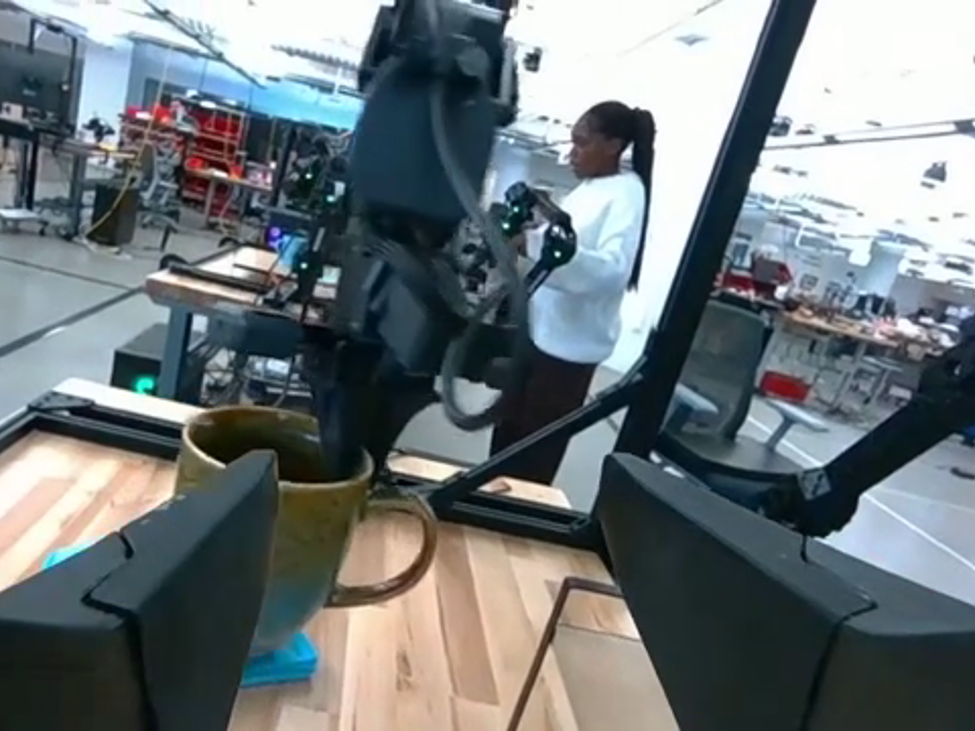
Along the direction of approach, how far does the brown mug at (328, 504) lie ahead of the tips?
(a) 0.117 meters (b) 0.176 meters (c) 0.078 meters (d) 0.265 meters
b
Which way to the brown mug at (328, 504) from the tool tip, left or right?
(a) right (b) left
b
